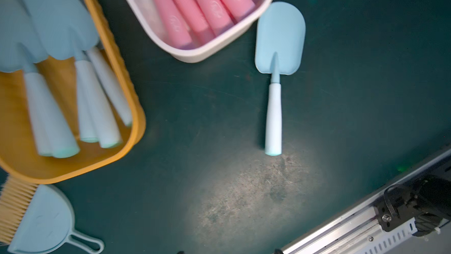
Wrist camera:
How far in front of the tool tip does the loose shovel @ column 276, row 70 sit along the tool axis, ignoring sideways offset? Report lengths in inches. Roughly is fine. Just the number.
9

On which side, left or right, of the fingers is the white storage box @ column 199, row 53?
left

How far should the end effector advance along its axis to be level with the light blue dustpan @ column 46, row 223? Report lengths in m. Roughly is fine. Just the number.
0.13

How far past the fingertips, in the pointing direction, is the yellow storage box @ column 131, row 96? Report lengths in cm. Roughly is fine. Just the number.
14

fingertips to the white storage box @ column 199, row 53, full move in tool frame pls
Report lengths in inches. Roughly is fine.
1 left, 4 up and 6 forward

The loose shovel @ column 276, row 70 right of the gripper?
yes

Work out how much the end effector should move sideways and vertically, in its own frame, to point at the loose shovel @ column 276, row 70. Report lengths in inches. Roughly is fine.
3 right and 3 up

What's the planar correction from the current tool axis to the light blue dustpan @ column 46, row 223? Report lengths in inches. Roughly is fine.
11 left and 5 down

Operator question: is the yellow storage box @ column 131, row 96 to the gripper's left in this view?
yes

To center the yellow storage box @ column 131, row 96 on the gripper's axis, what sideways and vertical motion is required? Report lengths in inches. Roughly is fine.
5 left and 2 up

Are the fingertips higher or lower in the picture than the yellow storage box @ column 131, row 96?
lower

